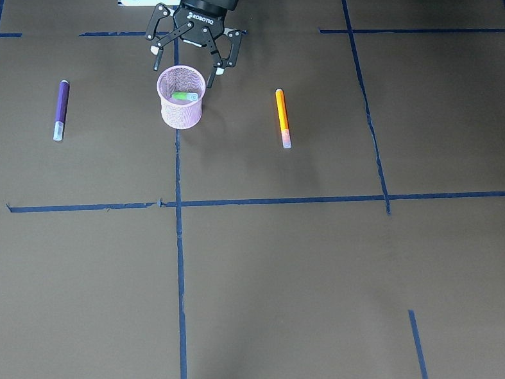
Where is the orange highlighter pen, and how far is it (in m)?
(284, 121), 0.911 m
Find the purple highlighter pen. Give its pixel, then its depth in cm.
(63, 89), 91.8 cm
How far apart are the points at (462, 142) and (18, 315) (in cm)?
91.1
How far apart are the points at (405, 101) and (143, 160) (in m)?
0.57
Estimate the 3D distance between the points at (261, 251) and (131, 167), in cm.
29.3
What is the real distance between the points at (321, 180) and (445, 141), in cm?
28.7
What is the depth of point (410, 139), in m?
0.92
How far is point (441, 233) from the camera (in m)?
0.84
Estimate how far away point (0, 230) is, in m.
0.80
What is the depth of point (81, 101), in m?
0.92
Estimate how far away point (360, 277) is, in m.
0.79
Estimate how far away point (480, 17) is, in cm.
106.2
